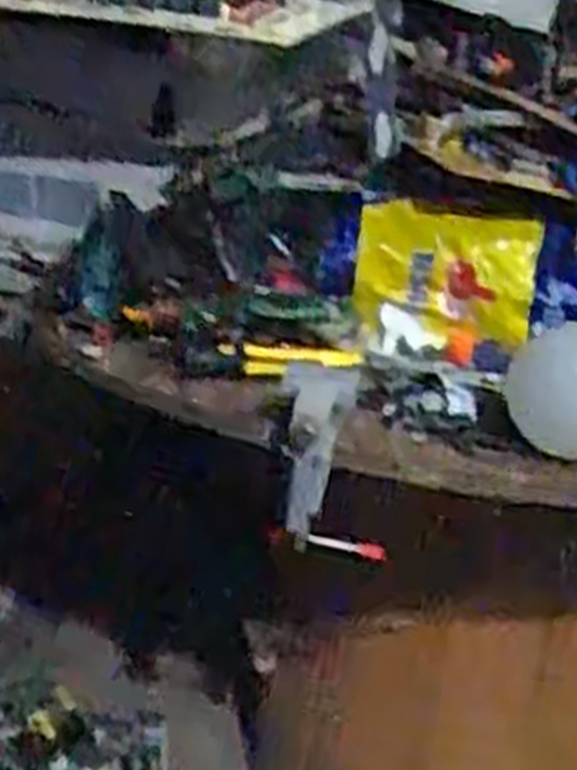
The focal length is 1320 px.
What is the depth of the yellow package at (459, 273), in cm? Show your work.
Edge pixels: (355, 260), (536, 284)
Real size ≈ 10.1 cm
Size in pixels = sqrt((536 - 355)^2 + (284 - 260)^2) = 183 px
Distance from the camera = focal length * real size / size in pixels = 1320 * 10.1 / 183 = 72.9 cm
